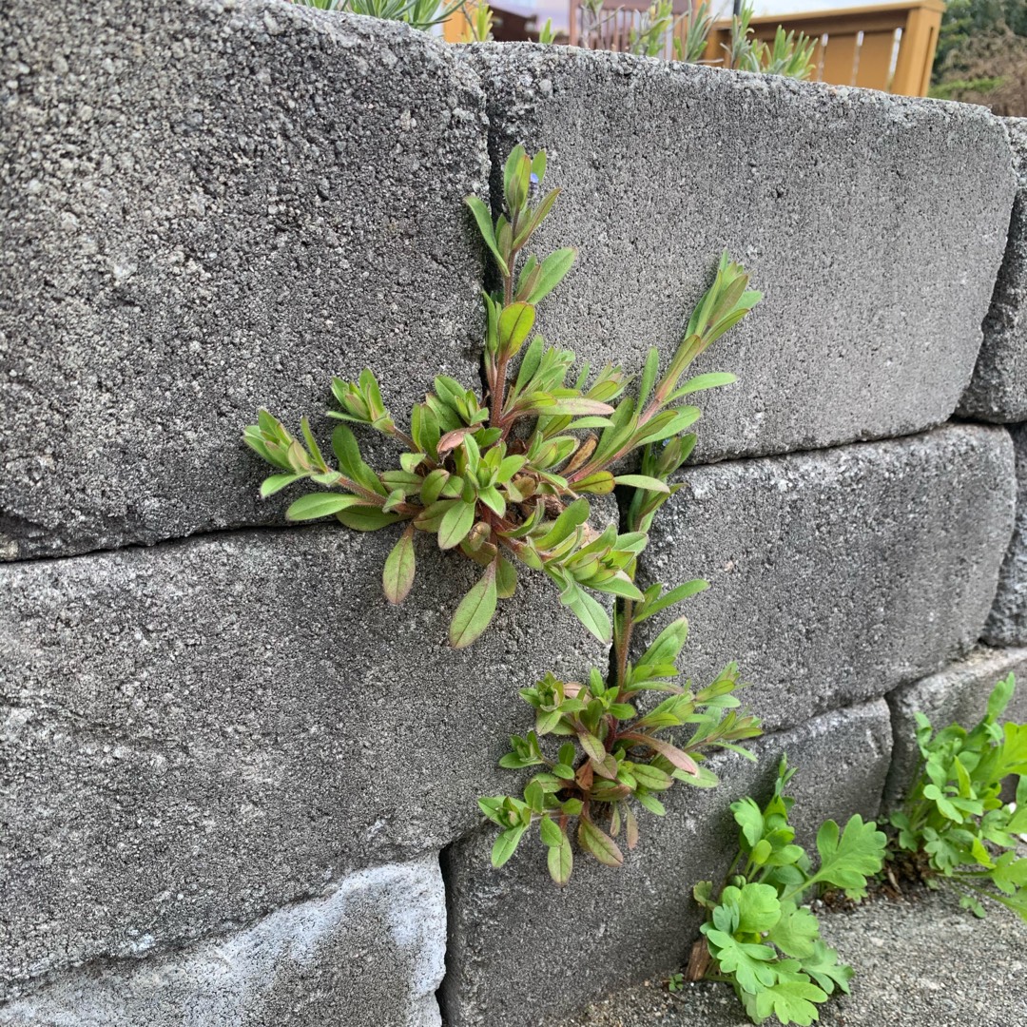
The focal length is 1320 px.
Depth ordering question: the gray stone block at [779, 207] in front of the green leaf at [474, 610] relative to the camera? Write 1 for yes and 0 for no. 0
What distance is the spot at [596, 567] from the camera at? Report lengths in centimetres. Approx. 52.4 centimetres.
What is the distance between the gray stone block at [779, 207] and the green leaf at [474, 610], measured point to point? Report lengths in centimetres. Approx. 24.2 centimetres.
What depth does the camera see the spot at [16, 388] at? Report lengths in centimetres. Approx. 46.7 centimetres.
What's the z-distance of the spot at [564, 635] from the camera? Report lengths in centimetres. Approx. 60.4 centimetres.
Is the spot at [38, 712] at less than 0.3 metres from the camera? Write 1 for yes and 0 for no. 0
